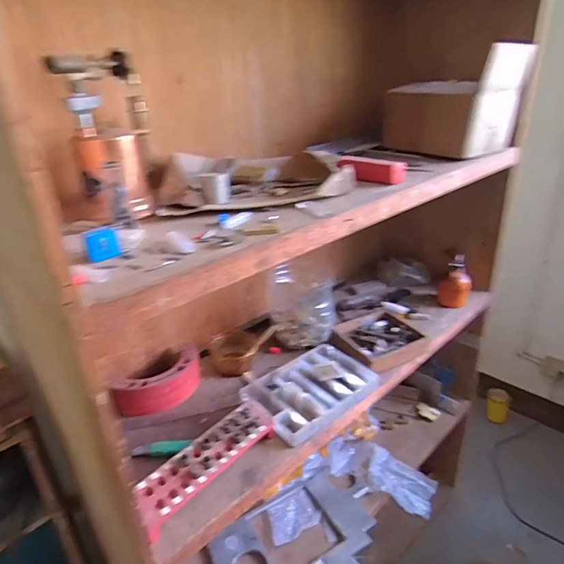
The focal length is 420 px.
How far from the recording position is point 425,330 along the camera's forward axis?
4.143ft

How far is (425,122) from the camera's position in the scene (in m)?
1.053

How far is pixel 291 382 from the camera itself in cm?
94.5

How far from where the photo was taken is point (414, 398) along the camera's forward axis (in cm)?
150.5

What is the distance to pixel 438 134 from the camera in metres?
1.041

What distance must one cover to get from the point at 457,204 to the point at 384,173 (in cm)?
59.3

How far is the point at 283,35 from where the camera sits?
3.445ft

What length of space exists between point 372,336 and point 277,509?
589mm

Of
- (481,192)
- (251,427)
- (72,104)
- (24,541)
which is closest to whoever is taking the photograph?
(72,104)

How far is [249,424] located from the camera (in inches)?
32.14

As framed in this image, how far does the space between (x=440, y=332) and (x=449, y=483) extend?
2.935ft

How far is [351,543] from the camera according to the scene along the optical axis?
1102mm

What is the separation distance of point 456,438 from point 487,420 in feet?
1.572

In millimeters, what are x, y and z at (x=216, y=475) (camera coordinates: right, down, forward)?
(-115, 337, 736)

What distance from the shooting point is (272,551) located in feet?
3.608

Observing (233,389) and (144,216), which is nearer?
(144,216)

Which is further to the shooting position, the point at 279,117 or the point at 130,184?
the point at 279,117

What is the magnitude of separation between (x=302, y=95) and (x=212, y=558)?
1.229 meters

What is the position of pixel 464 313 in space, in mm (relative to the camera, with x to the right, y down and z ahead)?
(556, 95, 1288)

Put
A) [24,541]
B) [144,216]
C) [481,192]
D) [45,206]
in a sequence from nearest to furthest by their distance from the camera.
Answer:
[45,206], [144,216], [481,192], [24,541]

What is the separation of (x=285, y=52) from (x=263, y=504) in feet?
4.017

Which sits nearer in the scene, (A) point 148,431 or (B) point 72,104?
(B) point 72,104

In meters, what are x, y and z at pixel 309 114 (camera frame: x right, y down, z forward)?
(0.077, -0.466, 1.175)
